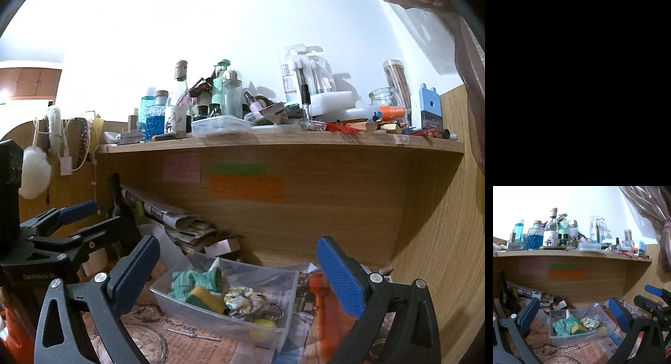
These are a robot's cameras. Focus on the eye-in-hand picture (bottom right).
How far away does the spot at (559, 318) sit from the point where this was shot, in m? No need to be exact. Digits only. 0.38
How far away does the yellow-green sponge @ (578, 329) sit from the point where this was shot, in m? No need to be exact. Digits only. 0.23
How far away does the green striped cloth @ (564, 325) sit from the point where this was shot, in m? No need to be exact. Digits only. 0.27
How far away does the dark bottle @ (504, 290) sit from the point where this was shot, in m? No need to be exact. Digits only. 0.19
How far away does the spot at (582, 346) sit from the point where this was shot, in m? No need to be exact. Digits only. 0.24
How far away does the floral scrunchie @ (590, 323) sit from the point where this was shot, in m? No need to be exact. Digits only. 0.28
